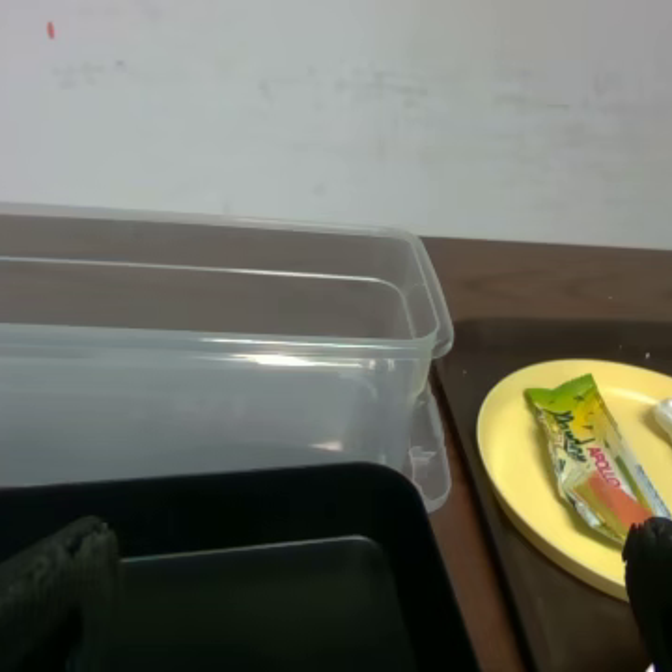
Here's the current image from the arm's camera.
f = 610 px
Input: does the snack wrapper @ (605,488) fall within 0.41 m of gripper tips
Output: Yes.
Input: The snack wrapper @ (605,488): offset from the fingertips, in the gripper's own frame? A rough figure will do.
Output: 0.12 m right, 0.14 m down and 0.18 m forward.
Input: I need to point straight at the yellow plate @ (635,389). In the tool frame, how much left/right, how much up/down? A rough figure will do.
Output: 0.17 m right and 0.14 m down.
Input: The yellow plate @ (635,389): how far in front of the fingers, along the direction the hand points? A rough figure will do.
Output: 0.28 m.
